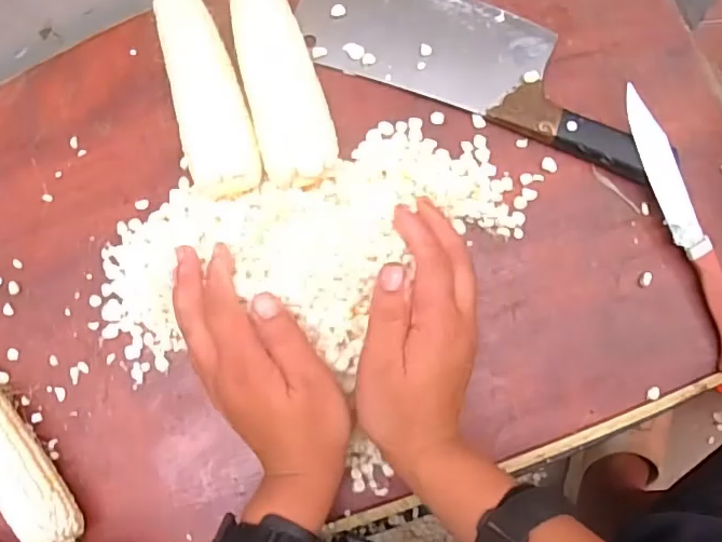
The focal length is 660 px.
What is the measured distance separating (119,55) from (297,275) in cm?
22.2

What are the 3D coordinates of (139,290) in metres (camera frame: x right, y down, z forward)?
(-0.147, 0.011, 0.423)

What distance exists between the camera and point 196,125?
1.351 feet

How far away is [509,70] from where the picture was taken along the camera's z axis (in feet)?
1.462

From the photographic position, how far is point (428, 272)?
1.200 ft

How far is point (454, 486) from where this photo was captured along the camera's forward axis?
347 mm

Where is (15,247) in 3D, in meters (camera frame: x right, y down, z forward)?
(-0.247, -0.023, 0.432)

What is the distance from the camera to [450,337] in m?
0.358

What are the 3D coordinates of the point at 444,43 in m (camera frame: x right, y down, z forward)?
(0.062, -0.161, 0.447)

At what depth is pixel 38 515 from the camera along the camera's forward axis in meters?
0.366

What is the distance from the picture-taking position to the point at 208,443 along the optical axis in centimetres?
42.1

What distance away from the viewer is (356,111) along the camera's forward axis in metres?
0.444

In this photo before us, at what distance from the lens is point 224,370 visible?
1.181 ft
